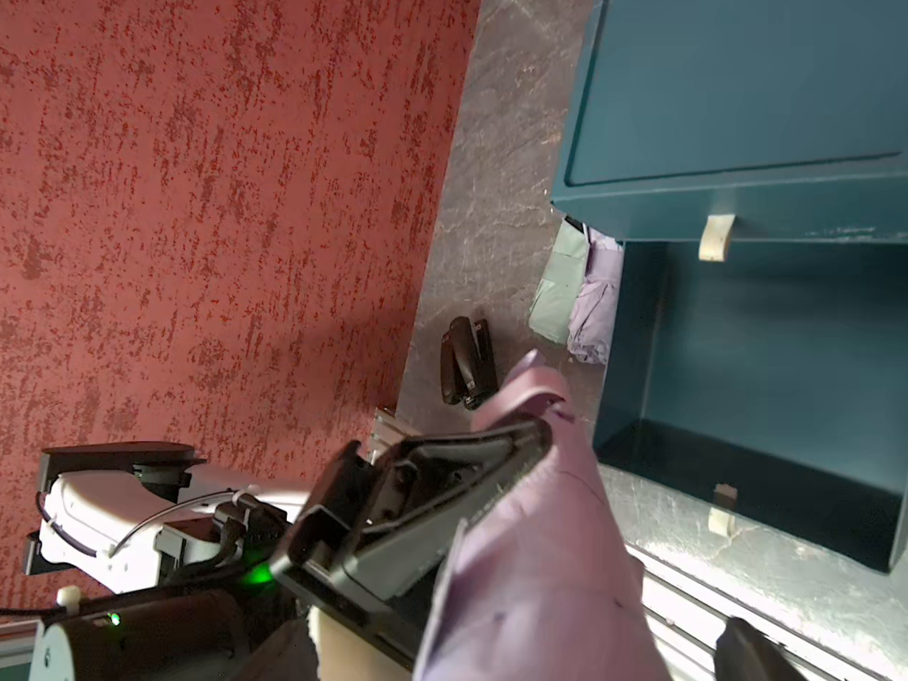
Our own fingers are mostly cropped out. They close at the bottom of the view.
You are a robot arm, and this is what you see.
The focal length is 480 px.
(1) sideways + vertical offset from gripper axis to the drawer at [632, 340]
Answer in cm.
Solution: right 9.5, down 5.7
